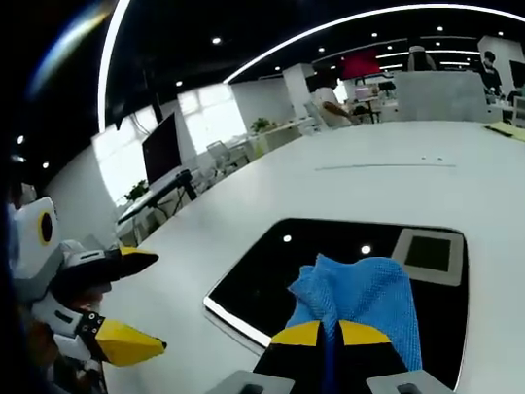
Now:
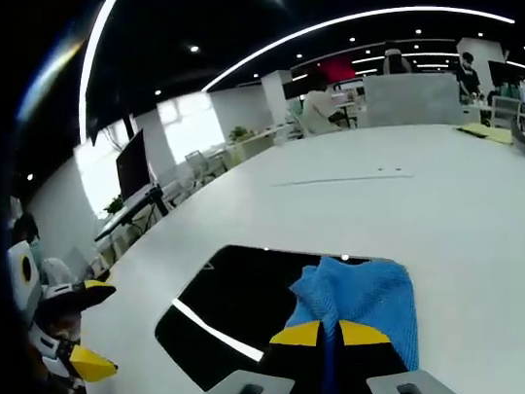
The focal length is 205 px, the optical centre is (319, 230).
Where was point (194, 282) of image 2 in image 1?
[252, 253]
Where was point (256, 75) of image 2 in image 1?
[277, 68]
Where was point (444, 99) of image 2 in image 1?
[469, 97]
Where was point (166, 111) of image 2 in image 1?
[187, 102]
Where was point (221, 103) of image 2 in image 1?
[242, 95]
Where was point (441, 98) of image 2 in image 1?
[467, 96]
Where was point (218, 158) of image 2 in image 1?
[240, 148]
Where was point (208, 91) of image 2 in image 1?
[229, 83]
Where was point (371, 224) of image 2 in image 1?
[428, 202]
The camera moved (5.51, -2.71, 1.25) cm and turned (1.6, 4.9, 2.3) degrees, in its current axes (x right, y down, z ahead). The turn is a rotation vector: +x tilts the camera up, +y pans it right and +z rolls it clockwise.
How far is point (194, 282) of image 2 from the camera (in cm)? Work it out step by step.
Match in image 1: (252, 253)
Lens distortion: too large to triangulate
Depth: about 21.4 cm
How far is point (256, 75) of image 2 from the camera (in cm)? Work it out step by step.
Match in image 1: (277, 68)
Lens distortion: too large to triangulate
Depth: about 459.1 cm
